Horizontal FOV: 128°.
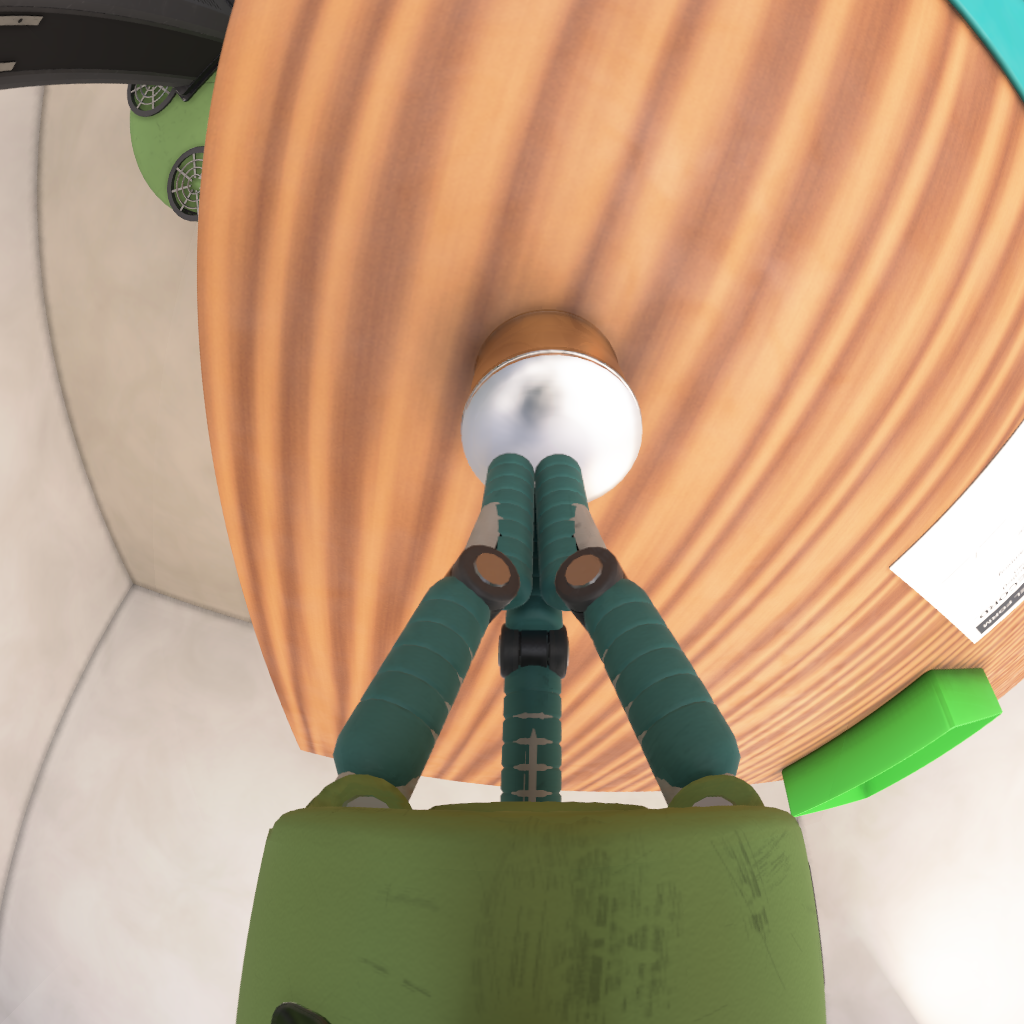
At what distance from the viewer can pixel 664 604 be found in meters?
0.31

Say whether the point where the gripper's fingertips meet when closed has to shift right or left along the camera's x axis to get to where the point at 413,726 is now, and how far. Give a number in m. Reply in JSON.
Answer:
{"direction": "left", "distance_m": 0.021}

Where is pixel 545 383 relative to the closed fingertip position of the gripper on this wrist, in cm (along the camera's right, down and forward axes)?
(0.5, -4.0, 1.7)

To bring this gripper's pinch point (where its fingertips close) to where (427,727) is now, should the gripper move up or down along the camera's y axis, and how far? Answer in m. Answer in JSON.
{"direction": "down", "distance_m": 0.035}

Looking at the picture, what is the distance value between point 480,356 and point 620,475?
78 mm

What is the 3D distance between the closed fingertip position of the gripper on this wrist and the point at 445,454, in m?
0.12

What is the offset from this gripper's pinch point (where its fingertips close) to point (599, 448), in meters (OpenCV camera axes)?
(0.025, -0.020, 0.032)

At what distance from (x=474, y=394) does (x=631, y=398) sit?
5.4cm

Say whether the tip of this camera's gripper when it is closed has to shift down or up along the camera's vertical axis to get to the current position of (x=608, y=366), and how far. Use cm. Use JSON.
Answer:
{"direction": "up", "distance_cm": 4.7}

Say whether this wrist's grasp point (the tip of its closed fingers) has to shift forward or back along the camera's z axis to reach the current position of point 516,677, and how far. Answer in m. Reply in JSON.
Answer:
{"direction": "back", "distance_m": 0.028}

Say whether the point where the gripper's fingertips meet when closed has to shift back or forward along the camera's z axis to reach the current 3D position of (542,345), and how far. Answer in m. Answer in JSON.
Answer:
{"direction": "forward", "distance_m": 0.020}

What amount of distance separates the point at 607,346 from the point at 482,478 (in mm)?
76

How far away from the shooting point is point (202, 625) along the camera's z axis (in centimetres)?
161.1

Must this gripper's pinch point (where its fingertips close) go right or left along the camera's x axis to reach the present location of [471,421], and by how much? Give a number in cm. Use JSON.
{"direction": "left", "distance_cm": 2.1}

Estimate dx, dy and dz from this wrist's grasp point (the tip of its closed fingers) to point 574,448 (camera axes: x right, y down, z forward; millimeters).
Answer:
(16, -20, 32)

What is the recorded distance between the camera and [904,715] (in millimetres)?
444

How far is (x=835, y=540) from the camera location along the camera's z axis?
26.9 centimetres

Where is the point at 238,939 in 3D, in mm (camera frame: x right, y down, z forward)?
(-868, 1357, 800)

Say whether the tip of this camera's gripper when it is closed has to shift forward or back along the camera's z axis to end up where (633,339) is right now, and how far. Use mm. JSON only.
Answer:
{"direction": "forward", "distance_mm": 61}

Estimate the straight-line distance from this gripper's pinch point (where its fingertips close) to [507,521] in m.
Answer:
0.03
